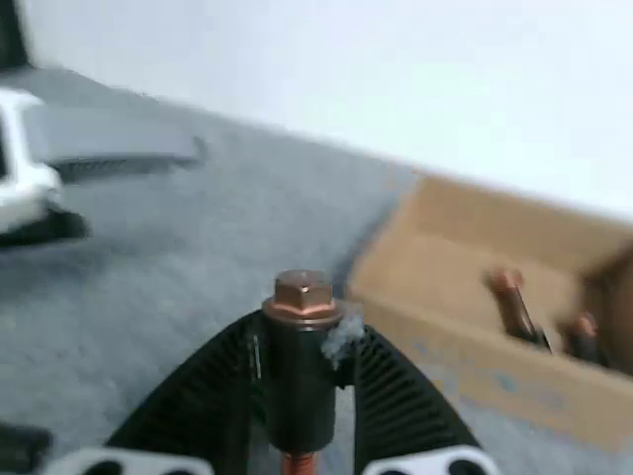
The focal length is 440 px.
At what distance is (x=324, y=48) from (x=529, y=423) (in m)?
0.385

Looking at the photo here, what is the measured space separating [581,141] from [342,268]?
257 mm

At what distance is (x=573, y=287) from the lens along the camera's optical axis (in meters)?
0.321

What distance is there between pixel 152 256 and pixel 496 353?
23.1cm

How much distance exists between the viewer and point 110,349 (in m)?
0.249

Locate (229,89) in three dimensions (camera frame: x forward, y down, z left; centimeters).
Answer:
(53.6, -17.7, 11.8)

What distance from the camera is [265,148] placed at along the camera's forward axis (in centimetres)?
46.8

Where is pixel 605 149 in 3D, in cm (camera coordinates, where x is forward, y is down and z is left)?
(39.9, -7.8, -24.7)

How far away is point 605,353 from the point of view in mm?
257

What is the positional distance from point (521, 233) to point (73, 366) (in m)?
0.307

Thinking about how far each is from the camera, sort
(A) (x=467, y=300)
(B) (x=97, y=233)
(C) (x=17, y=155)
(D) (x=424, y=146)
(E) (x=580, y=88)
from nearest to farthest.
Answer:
(C) (x=17, y=155)
(A) (x=467, y=300)
(B) (x=97, y=233)
(E) (x=580, y=88)
(D) (x=424, y=146)

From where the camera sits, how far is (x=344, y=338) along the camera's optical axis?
0.353ft

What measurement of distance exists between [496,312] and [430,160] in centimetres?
22.0

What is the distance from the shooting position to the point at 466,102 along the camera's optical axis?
0.429 metres

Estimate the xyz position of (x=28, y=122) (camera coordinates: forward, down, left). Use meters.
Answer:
(0.148, -0.038, 0.100)

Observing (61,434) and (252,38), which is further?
(252,38)

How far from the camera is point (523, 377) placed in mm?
219

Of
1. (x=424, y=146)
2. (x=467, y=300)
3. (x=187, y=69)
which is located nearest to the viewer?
(x=467, y=300)

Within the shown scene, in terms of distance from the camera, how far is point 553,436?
22.6 cm

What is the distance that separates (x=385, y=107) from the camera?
465 mm

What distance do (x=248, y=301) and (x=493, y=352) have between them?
14.9 cm

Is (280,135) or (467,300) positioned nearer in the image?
(467,300)

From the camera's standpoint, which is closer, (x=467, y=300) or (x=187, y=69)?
(x=467, y=300)
